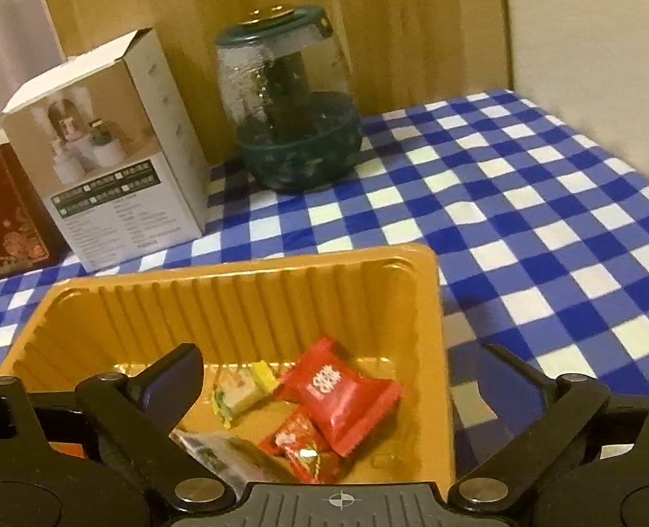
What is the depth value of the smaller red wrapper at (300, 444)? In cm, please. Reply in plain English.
The depth is 23.6 cm.
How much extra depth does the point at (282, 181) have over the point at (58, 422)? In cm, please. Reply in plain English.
By about 36.6 cm.
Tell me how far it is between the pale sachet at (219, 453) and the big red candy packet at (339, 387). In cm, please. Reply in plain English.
Roughly 7.1 cm in a straight line.
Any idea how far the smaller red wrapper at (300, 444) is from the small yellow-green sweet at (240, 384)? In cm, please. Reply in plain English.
It's about 6.3 cm.
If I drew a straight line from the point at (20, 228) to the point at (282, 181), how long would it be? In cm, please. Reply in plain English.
Best guess: 28.3 cm.
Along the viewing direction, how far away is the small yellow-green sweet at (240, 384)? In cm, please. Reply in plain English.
Approximately 28.2 cm.
